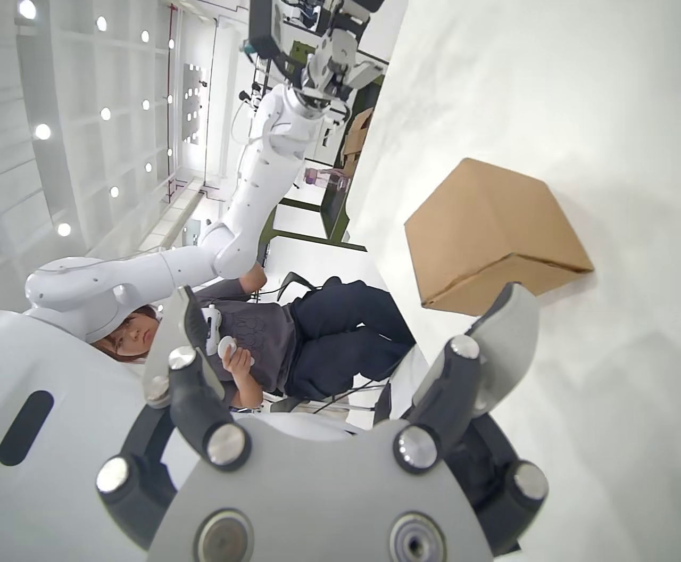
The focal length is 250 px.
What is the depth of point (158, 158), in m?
6.272
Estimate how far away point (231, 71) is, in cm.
577.4
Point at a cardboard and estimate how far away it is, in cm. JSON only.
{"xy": [490, 227], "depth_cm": 14.9}
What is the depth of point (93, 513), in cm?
20.3
